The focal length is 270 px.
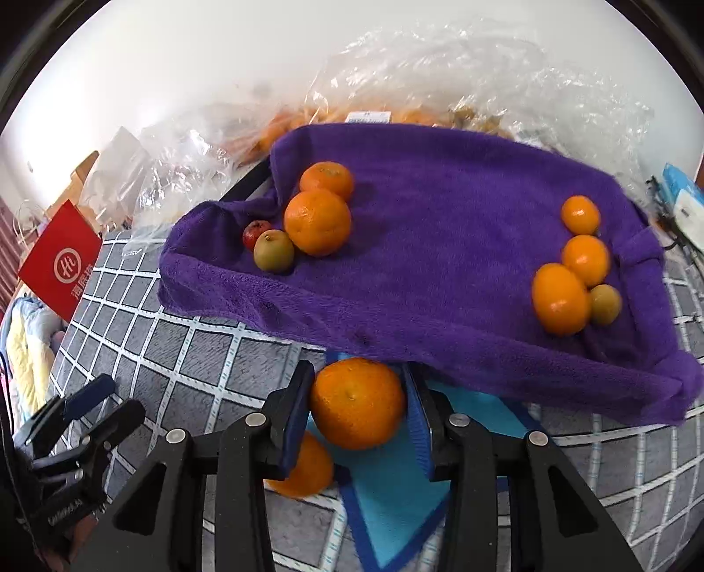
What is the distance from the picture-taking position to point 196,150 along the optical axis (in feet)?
0.806

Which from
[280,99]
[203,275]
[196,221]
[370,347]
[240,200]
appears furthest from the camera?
[280,99]

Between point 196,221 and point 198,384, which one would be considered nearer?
point 198,384

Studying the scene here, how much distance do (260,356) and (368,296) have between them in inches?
2.72

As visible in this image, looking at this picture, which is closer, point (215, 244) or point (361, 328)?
point (361, 328)

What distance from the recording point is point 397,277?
0.154 meters

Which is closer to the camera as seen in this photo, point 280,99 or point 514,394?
point 514,394

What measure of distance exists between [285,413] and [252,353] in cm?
7.6

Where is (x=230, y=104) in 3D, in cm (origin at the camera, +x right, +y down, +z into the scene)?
(-17.3, -26.6, 26.9)

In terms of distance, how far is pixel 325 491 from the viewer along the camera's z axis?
10.0 centimetres

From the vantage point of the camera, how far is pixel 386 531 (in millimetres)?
86

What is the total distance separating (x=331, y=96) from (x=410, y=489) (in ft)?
1.227

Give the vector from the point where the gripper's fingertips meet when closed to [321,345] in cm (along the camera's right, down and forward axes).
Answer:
(-1.9, -1.4, 0.5)

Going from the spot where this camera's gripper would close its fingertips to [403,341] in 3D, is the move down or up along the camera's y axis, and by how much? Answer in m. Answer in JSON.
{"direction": "up", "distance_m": 0.020}

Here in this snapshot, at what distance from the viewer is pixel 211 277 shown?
0.443 ft

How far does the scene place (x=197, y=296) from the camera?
0.153 meters

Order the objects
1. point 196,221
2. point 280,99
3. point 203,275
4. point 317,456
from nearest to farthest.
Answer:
point 317,456 < point 203,275 < point 196,221 < point 280,99

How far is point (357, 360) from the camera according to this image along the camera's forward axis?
0.107 metres

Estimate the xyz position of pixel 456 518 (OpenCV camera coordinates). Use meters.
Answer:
(0.021, 0.047, 0.041)

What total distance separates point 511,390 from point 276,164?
24.2cm

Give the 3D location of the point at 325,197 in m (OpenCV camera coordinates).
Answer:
(-0.019, -0.060, 0.150)

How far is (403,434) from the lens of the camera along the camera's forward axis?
0.111 metres

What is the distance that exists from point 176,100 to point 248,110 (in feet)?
0.890

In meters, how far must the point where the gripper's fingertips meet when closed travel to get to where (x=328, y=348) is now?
0.021

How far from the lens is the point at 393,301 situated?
14.5cm

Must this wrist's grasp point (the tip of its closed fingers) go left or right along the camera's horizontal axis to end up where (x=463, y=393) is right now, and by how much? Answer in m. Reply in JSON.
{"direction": "right", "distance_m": 0.049}

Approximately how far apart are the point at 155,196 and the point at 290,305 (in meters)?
0.275
